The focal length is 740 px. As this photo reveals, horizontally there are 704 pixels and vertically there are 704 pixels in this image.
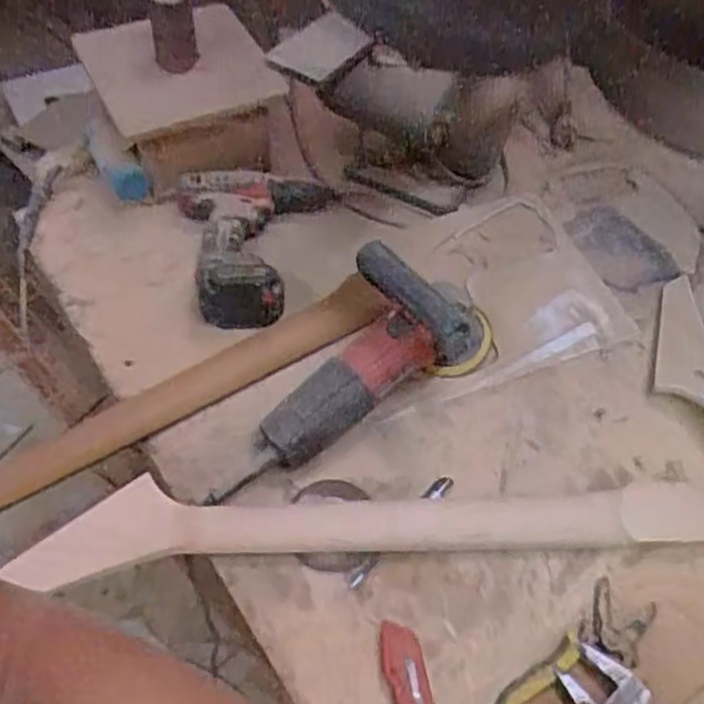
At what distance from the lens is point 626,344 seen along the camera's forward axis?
828mm

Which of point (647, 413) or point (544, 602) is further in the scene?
point (647, 413)

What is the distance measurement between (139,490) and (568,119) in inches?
28.84

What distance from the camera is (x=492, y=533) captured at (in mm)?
685

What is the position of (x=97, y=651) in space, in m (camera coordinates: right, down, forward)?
(-0.107, 0.125, 0.312)

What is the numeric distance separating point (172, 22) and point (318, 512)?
0.583 meters

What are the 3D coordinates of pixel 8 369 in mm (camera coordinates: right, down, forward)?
(-722, 37, 1561)

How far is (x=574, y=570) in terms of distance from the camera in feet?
2.223

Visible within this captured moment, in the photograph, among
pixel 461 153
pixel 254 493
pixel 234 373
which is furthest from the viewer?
pixel 461 153

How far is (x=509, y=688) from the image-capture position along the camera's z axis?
61.9cm

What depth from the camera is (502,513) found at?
69.4cm

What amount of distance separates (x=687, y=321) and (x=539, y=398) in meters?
0.205

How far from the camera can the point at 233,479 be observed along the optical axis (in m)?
0.721

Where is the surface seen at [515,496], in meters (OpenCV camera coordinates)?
(0.163, 0.144, 0.742)

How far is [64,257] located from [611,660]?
27.54 inches

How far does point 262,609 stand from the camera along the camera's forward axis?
65.3 centimetres

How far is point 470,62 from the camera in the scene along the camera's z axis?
695 millimetres

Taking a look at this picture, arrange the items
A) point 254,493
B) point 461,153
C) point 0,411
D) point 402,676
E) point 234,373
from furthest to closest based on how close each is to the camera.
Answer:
point 0,411
point 461,153
point 234,373
point 254,493
point 402,676

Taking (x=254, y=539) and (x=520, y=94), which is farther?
(x=520, y=94)

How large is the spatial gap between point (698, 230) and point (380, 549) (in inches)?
22.14

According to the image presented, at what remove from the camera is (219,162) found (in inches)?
36.16

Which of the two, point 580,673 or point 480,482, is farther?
point 480,482

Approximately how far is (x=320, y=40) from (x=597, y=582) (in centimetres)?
52.9
